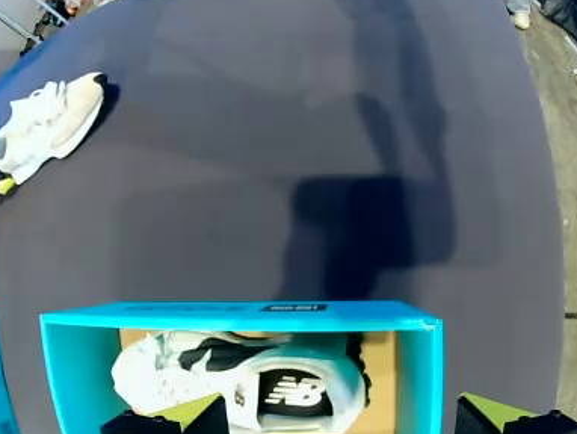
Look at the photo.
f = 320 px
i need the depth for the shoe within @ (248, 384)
23.9 centimetres.

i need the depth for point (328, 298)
33.9 centimetres.

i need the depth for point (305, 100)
38.8 centimetres.

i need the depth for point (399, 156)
35.7 centimetres.

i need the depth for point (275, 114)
39.1 centimetres.

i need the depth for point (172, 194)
39.3 centimetres.

